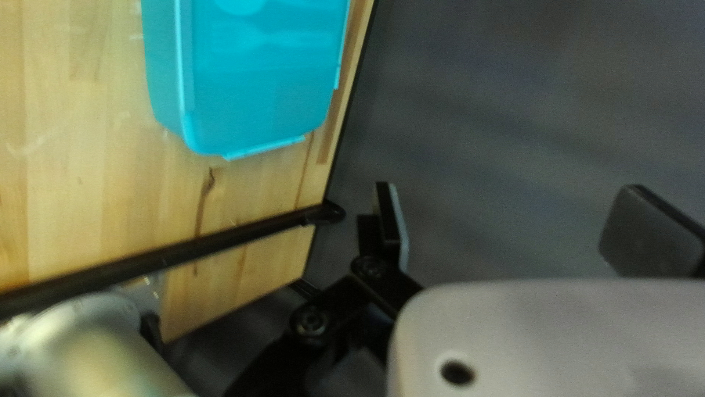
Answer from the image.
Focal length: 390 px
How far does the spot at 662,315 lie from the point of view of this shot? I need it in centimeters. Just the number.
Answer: 7.3
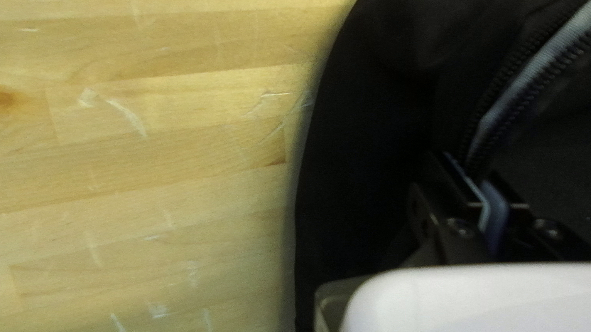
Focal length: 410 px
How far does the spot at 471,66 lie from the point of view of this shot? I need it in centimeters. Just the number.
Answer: 14.5
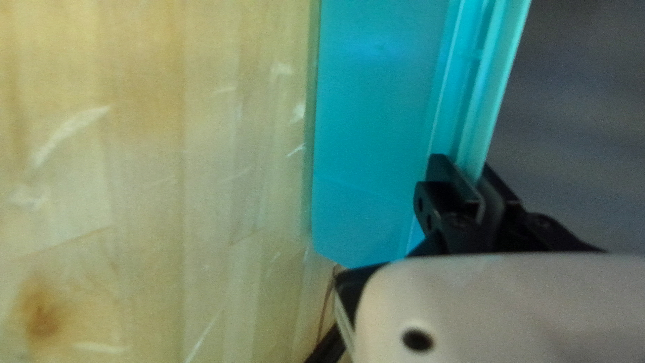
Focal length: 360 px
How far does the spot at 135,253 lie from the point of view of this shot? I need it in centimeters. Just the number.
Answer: 13.0
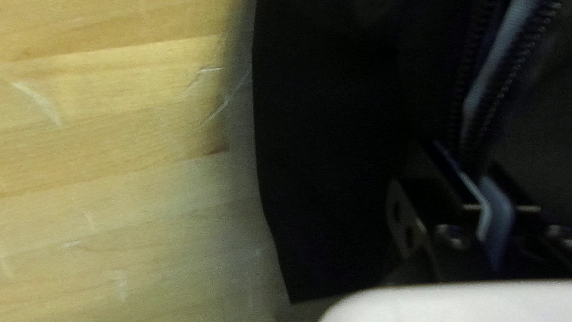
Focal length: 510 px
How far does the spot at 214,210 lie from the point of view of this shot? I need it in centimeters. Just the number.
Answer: 25.4
